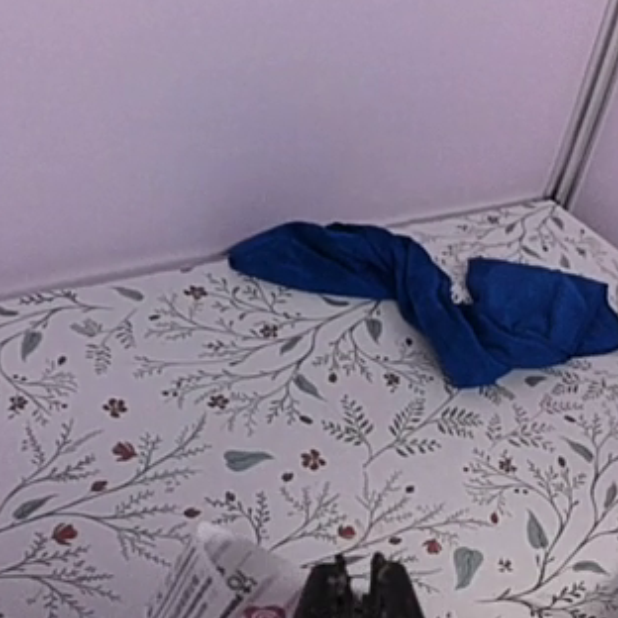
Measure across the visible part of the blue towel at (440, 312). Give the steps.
Actual size ≈ 35.6 cm
Edge pixels: (231, 262), (605, 352)
Size in the image = √((605 - 231)² + (352 - 262)²) = 385 px
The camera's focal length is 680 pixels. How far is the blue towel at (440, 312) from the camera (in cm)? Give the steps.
Distance from the camera = focal length × actual size / size in the image = 680 × 35.6 / 385 = 62.9 cm
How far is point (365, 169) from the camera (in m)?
0.69
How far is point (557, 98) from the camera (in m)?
0.80
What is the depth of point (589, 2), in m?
0.73
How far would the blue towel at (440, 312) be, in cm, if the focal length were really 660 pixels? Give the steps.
Distance from the camera = focal length × actual size / size in the image = 660 × 35.6 / 385 = 61.0 cm
